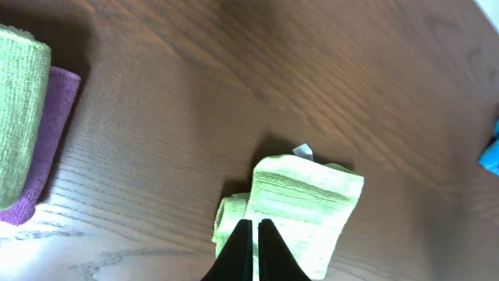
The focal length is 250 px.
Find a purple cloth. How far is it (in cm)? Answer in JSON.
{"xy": [63, 85], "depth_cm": 18.4}
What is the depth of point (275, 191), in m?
0.266
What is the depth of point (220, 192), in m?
0.276
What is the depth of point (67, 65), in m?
0.206
